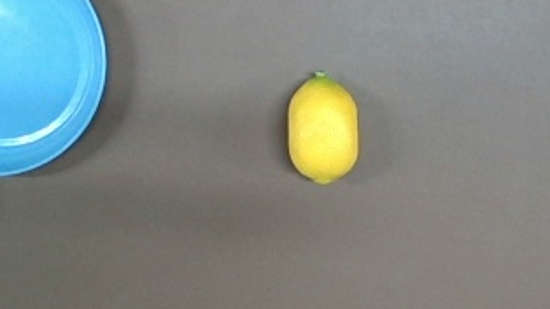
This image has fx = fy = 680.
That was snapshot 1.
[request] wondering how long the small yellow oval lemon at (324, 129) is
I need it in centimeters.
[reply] ~9.1 cm.
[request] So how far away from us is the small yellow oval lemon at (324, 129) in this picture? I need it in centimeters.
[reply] ~53.8 cm.
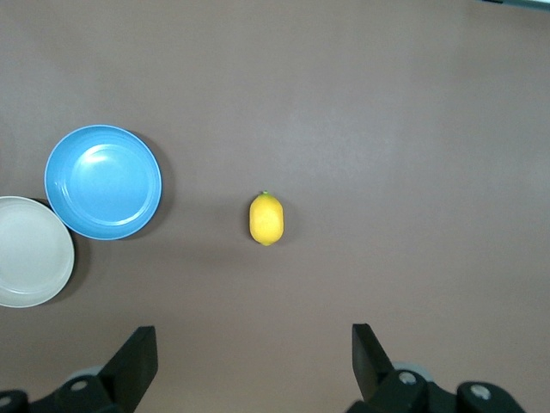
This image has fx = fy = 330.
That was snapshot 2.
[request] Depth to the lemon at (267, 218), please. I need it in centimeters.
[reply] ~54.4 cm.
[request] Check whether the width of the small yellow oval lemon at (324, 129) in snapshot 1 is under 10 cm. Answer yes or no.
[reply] Yes.
